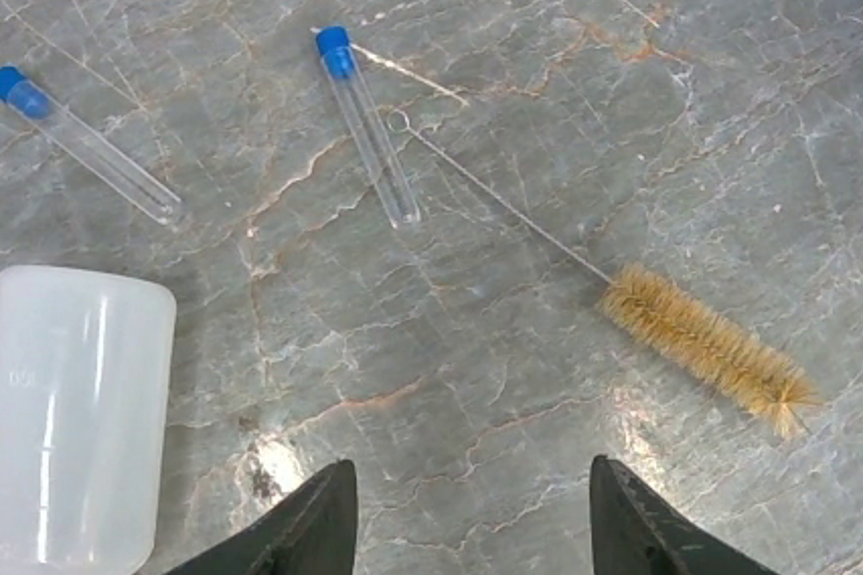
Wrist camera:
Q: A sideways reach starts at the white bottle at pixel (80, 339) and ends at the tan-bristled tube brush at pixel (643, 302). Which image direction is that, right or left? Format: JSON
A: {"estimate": "right"}
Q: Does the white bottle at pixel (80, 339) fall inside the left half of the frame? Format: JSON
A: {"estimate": "yes"}
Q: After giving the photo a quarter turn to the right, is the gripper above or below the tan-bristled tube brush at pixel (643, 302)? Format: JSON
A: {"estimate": "above"}
